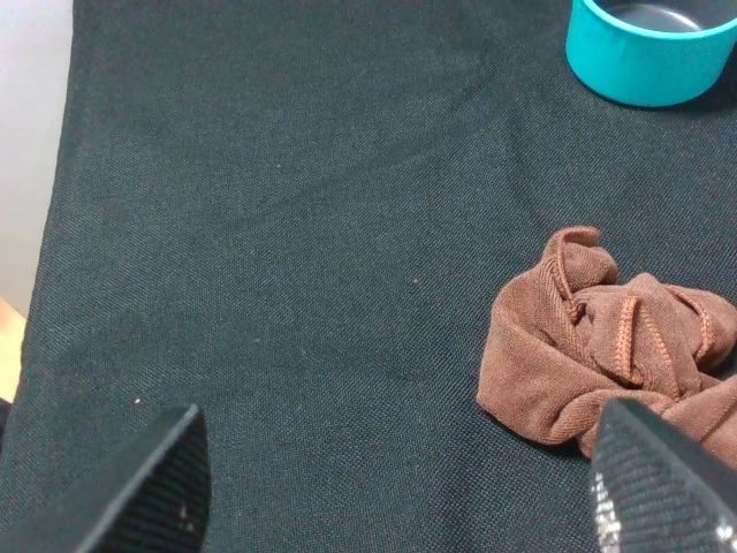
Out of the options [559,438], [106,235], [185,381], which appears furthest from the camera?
[106,235]

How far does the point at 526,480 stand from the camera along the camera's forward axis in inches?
13.46

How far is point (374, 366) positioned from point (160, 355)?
0.12m

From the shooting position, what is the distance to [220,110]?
0.49 meters

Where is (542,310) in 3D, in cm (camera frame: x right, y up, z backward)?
(8.2, -1.4, -34.3)

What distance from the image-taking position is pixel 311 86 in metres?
0.50

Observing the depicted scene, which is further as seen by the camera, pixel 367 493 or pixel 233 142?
pixel 233 142

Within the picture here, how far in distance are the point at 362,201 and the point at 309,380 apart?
0.12 m

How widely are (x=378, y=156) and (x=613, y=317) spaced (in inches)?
7.97

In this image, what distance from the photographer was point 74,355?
40.0cm

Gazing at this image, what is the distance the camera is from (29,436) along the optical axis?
1.232 ft

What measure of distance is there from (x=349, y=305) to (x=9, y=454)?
7.71 inches

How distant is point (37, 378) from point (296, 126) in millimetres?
227

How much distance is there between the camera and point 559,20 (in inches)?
20.27

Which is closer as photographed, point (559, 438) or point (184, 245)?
point (559, 438)

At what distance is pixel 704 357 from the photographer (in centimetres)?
34.3

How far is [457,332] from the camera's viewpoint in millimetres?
388

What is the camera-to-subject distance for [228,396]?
1.242ft

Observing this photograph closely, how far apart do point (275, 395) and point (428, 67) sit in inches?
10.39

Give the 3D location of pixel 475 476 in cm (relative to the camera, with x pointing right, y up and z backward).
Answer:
(4.9, -9.6, -34.6)

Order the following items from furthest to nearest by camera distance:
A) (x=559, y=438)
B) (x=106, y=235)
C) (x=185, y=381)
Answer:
(x=106, y=235) > (x=185, y=381) > (x=559, y=438)

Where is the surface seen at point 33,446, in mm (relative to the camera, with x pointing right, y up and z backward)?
(-180, -87, -372)
